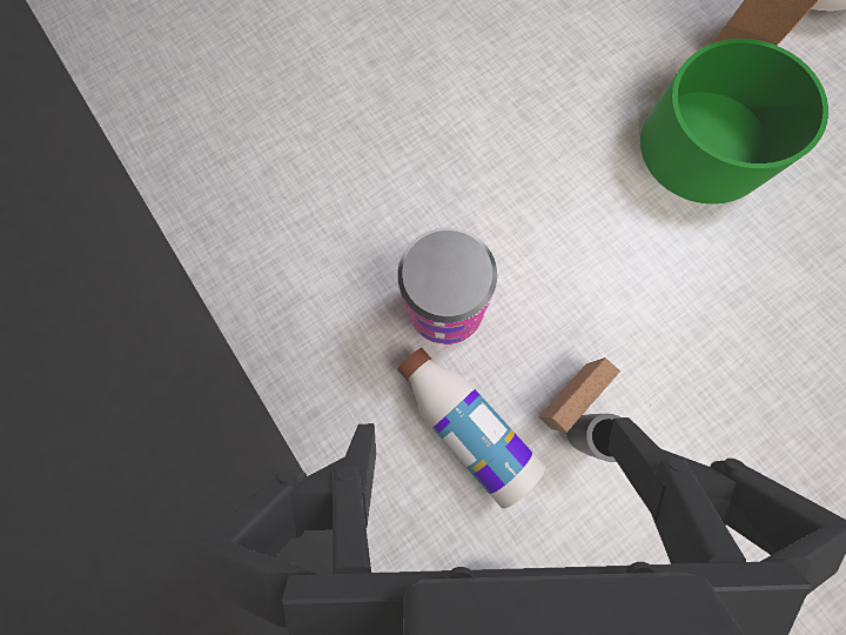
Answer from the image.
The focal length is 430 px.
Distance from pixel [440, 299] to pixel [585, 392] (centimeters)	15
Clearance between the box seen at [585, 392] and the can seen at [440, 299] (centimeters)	10
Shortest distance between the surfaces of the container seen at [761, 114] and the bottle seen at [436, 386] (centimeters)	29
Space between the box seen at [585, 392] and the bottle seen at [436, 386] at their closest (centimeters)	3
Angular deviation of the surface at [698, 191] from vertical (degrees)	1
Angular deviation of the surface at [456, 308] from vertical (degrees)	89
